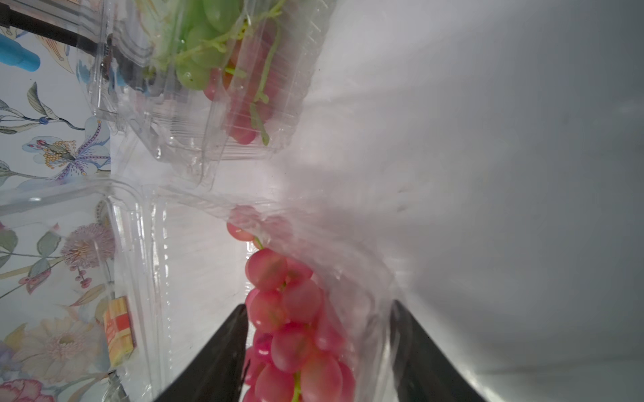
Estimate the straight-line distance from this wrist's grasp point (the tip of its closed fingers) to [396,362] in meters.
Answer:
0.04

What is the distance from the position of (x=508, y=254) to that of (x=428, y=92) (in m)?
0.07

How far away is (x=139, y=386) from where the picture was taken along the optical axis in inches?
14.48

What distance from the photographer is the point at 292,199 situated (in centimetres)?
14.9

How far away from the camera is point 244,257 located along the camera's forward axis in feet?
0.60

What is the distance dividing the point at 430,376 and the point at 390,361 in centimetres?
4.1

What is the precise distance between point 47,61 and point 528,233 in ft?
2.42

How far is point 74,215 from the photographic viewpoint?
1.555 ft

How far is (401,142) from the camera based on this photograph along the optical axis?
106mm

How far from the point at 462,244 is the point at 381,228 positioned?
34 millimetres

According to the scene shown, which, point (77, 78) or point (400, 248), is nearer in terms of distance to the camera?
point (400, 248)

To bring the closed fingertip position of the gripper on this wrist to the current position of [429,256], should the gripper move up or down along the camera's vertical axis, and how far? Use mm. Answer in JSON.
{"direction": "up", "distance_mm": 24}

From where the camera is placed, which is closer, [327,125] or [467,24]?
[467,24]

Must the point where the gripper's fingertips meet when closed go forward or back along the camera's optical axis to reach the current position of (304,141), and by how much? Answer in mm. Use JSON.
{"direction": "forward", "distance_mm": 46}

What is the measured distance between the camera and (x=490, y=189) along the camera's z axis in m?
0.09

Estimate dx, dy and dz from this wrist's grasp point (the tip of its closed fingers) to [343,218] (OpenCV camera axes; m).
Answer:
(0.016, -0.037, 0.031)

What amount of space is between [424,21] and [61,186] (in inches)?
26.39

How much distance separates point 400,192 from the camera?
0.11 meters

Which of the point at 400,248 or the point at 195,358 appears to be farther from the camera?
the point at 400,248

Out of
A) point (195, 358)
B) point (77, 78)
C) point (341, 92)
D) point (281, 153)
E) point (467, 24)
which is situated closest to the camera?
point (195, 358)

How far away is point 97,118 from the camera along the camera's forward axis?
0.49 m

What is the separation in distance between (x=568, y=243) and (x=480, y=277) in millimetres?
28

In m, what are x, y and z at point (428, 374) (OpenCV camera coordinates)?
(0.034, 0.051, 0.067)

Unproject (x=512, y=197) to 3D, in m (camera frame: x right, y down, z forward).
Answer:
(0.073, 0.001, 0.083)

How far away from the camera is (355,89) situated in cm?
11.9

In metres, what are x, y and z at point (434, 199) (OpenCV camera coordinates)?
(0.053, 0.003, 0.099)

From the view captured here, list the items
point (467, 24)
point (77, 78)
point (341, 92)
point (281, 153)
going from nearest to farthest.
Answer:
point (467, 24)
point (341, 92)
point (281, 153)
point (77, 78)
